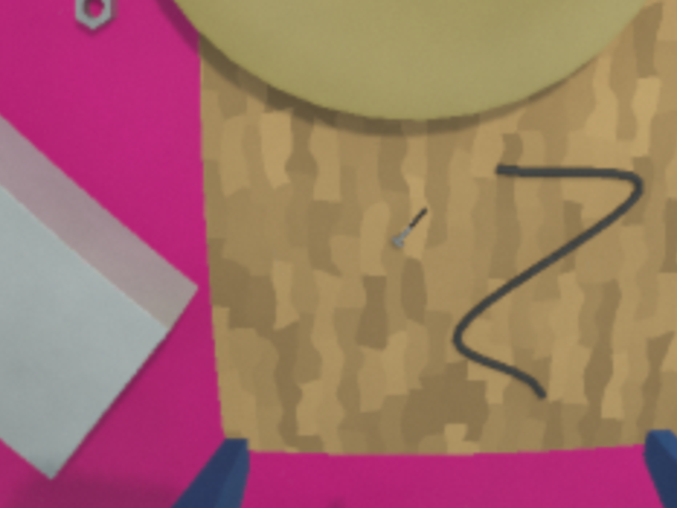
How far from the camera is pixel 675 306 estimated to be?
36.5 cm

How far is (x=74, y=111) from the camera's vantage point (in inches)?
13.95

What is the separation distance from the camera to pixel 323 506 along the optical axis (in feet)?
1.380

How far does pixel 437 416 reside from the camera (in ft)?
1.292

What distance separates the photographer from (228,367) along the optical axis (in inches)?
15.44

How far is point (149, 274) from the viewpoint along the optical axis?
13.87 inches

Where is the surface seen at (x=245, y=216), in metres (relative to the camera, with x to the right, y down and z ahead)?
(-0.047, -0.019, 0.364)

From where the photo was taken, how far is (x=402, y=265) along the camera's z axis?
1.203ft

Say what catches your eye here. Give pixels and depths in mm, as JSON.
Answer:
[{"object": "nut", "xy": [85, 7], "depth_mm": 331}, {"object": "box", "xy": [10, 280], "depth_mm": 324}]

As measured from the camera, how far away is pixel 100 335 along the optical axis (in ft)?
1.081

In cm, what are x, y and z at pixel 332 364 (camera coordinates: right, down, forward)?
(-0.4, 6.0, 38.7)
